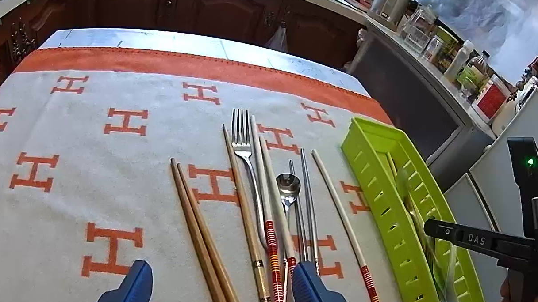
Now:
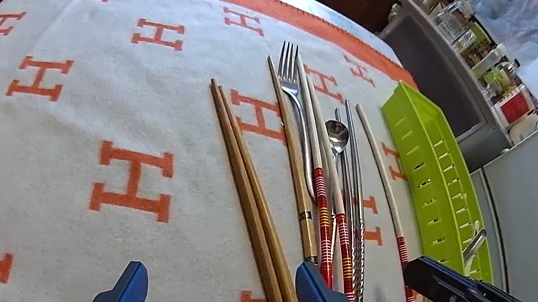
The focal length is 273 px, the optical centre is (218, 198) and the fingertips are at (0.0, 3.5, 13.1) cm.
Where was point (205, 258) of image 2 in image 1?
out of view
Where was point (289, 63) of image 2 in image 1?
[241, 128]
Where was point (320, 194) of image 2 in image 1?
[270, 244]
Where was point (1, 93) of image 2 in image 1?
[5, 186]
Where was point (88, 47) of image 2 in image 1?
[69, 141]
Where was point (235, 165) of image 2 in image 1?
[192, 230]
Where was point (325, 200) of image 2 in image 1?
[276, 248]
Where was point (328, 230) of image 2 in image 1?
[279, 274]
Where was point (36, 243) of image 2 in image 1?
out of view
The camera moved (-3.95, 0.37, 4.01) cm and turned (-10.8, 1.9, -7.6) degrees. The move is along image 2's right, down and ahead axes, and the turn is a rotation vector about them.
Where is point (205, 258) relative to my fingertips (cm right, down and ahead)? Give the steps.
Match in image 1: out of view, so can't triangulate
Depth by eye: about 14.9 cm
Right of the camera = (x - centre x) * depth / focal length = (205 - 218) * 14.9 / 273 = -0.7 cm
Down from the camera = (y - centre y) * depth / focal length = (258 - 198) * 14.9 / 273 = 3.3 cm
From the fingertips = (right, down, depth) - fingertips = (-0.7, 3.3, 14.9) - (0.0, 3.5, 13.1) = (-0.7, -0.2, 1.8) cm
Would the fingertips close on that exact spot? no
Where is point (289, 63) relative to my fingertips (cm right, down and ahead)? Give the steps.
Match in image 1: (241, 128)
Lens distortion: too large to triangulate
Depth by eye: about 25.0 cm
Right of the camera: about 7.3 cm
Down from the camera: about -14.0 cm
From the fingertips = (right, down, depth) - fingertips = (7.3, -14.0, 25.0) - (0.0, 3.5, 13.1) = (7.3, -17.5, 11.9) cm
Would the fingertips close on that exact spot? no
